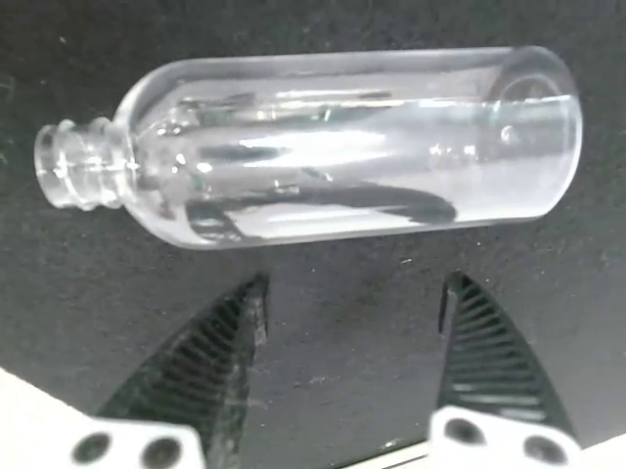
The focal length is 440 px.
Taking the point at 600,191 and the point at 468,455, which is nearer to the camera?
the point at 468,455

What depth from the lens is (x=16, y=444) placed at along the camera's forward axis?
17.4 cm

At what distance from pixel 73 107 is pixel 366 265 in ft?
0.321

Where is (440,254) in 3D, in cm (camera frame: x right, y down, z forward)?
(4.7, 0.9, 15.7)

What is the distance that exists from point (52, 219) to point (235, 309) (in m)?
0.054

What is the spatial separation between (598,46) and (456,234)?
0.067m

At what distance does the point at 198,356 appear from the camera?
0.322ft

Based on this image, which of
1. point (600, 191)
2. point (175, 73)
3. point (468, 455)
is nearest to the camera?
point (468, 455)

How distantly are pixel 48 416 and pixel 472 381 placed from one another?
0.158m

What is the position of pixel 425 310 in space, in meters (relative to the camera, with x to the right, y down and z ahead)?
(0.047, 0.032, 0.174)

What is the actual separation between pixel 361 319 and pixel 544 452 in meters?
0.101

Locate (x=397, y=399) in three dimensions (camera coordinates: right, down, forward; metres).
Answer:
(0.043, 0.081, 0.212)

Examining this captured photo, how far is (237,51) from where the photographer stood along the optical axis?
10.2cm

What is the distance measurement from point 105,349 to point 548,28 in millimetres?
164

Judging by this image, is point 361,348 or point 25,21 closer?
point 25,21

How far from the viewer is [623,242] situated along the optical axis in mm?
174

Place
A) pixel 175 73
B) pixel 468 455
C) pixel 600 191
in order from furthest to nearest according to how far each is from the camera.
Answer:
pixel 600 191 → pixel 175 73 → pixel 468 455

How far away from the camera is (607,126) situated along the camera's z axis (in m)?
0.138

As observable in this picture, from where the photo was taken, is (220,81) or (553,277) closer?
(220,81)

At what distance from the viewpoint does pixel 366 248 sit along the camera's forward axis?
0.147 meters

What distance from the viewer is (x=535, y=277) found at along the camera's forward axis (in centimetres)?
17.6

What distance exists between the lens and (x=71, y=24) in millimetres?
92

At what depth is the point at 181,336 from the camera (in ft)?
0.335
